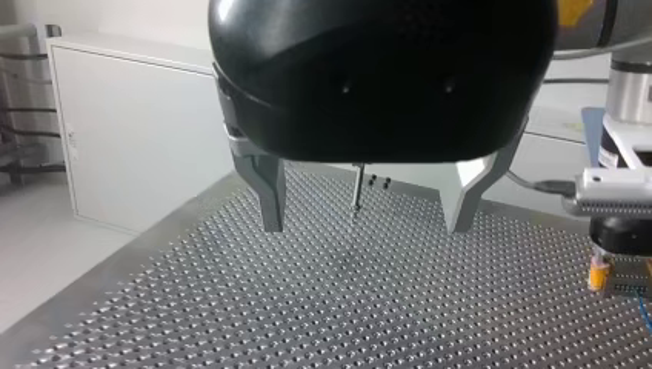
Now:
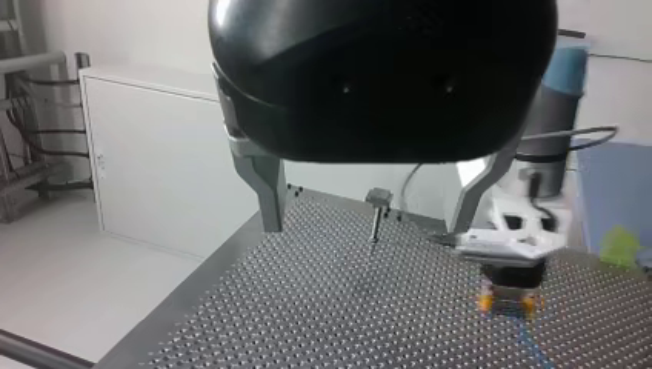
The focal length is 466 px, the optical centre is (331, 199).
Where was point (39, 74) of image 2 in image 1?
[7, 47]
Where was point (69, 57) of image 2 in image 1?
[40, 29]
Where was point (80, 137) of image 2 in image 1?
[54, 116]
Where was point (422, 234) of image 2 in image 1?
[411, 202]
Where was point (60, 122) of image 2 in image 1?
[33, 100]
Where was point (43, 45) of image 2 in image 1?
[13, 16]
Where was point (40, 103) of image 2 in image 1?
[10, 79]
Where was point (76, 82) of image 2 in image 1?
[46, 55]
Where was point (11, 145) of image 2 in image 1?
out of view
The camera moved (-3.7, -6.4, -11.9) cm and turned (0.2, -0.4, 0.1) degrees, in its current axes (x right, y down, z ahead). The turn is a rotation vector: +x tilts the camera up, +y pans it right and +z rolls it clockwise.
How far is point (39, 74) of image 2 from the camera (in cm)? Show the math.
Match in image 1: (7, 47)
Lens distortion: small
Without the rotation = (7, 47) rotated by (-0.2, 0.4, -0.1) degrees = (12, 50)
Shift in x = 12 - 39 = -27 px
Pixels from centre = 12 - 331 = -319 px
Depth = (focal length · move right - pixels from centre · move ahead) / shift = (466 · (-3.7) - (-319) · (-11.9)) / (-27) = (-1724.2 - 3796.1) / (-27) = -5520.3 / (-27) = 204.5 cm
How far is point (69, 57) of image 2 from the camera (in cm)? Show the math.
Match in image 1: (40, 29)
Lens distortion: small
Without the rotation = (40, 29) rotated by (-0.2, 0.4, -0.1) degrees = (45, 32)
Shift in y = 32 - 57 = -25 px
Pixels from centre = 32 - 199 = -167 px
Depth = (focal length · move down - pixels from centre · move ahead) / shift = (466 · (-6.4) - (-167) · (-11.9)) / (-25) = (-2982.4 - 1987.3) / (-25) = -4969.7 / (-25) = 198.8 cm
